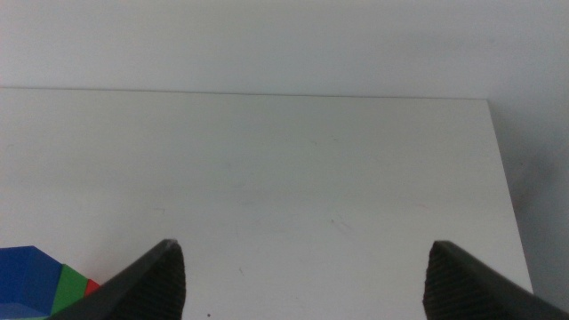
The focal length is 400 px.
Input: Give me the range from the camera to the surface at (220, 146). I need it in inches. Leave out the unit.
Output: 23.6
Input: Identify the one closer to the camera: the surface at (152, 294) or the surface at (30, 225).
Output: surface at (152, 294)
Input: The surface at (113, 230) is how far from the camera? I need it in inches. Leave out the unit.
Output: 20.9
